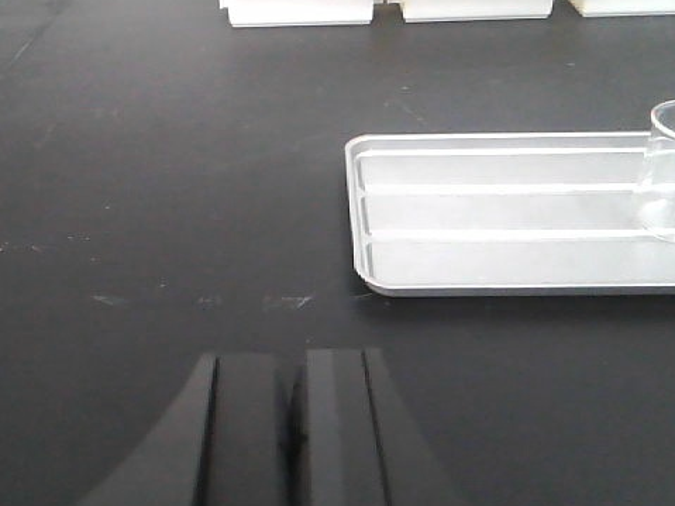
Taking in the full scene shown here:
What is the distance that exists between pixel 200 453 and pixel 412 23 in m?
0.59

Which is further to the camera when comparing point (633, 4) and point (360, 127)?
point (633, 4)

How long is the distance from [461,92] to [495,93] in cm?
2.4

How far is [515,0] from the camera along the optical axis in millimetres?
616

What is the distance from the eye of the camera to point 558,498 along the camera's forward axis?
0.862ft

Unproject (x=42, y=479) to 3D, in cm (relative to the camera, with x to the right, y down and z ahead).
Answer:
(-11.2, 8.6, 26.2)

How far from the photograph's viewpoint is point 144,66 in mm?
557

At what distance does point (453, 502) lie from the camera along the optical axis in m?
0.08

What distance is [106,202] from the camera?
0.40 meters

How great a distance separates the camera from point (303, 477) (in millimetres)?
88

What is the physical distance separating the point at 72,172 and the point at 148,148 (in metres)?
0.05

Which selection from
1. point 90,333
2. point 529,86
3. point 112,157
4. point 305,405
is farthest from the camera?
point 529,86

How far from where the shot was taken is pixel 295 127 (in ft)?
1.56

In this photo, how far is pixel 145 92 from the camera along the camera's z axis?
521mm

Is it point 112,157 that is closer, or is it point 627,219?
point 627,219

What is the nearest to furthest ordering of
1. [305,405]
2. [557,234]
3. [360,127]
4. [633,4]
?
1. [305,405]
2. [557,234]
3. [360,127]
4. [633,4]

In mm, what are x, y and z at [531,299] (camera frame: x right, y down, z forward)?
(93, 22, 343)

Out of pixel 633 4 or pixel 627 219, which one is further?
pixel 633 4

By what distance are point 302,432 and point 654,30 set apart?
2.042 feet

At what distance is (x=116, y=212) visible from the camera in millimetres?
396

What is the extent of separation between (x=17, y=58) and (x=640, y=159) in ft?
1.60

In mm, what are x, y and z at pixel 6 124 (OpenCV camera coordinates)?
(-236, -91, 479)

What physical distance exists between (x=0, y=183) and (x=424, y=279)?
267 millimetres
